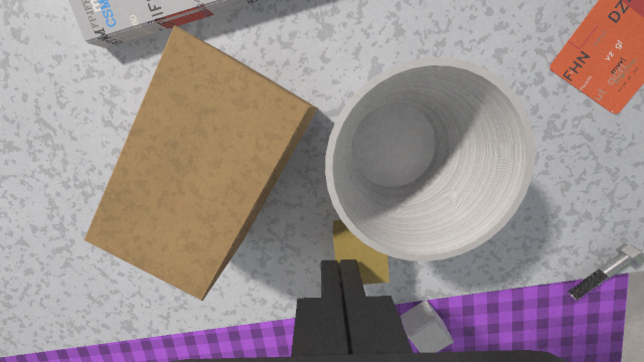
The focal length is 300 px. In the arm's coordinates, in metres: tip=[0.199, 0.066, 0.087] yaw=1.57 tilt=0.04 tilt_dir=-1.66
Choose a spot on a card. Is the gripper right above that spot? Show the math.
Card: pixel (606, 53)
Spot straight below the gripper: (338, 272)
Offset right in the picture ~ 0.161 m
Offset up in the picture ~ 0.126 m
Picture right, in the arm's axes = (cos(yaw), sin(yaw)) = (cos(1.57), sin(1.57)) = (0.001, 1.000)
Picture up, in the arm's axes = (-sin(yaw), cos(yaw)) = (-1.000, 0.001)
Move = offset right * picture right + offset up * picture up = 0.161 * (0.001, 1.000) + 0.126 * (-1.000, 0.001) = (-0.126, 0.161) m
New position = tip + move = (0.199, 0.066) + (-0.126, 0.161) = (0.073, 0.227) m
Distance to move = sqrt((-0.126)**2 + 0.161**2) = 0.204 m
Lined up (within 0.02 m)? 0.204 >= 0.02, so no
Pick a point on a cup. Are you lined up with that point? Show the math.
Cup: pixel (430, 159)
Spot straight below the gripper: (338, 272)
Offset right in the picture ~ 0.060 m
Offset up in the picture ~ 0.064 m
Picture right, in the arm's axes = (cos(yaw), sin(yaw)) = (cos(1.57), sin(1.57)) = (0.001, 1.000)
Picture up, in the arm's axes = (-sin(yaw), cos(yaw)) = (-1.000, 0.001)
Move = offset right * picture right + offset up * picture up = 0.060 * (0.001, 1.000) + 0.064 * (-1.000, 0.001) = (-0.064, 0.060) m
New position = tip + move = (0.199, 0.066) + (-0.064, 0.060) = (0.135, 0.126) m
Distance to move = sqrt((-0.064)**2 + 0.060**2) = 0.088 m
Lined up (within 0.02 m)? 0.088 >= 0.02, so no
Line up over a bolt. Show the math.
Bolt: pixel (608, 270)
Spot straight below the gripper: (338, 272)
Offset right in the picture ~ 0.181 m
Offset up in the picture ~ -0.012 m
Picture right, in the arm's axes = (cos(yaw), sin(yaw)) = (cos(1.57), sin(1.57)) = (0.001, 1.000)
Picture up, in the arm's axes = (-sin(yaw), cos(yaw)) = (-1.000, 0.001)
Move = offset right * picture right + offset up * picture up = 0.181 * (0.001, 1.000) + (-0.012) * (-1.000, 0.001) = (0.012, 0.181) m
New position = tip + move = (0.199, 0.066) + (0.012, 0.181) = (0.211, 0.247) m
Distance to move = sqrt(0.012**2 + 0.181**2) = 0.181 m
Already lined up (within 0.02 m)? 0.181 >= 0.02, so no
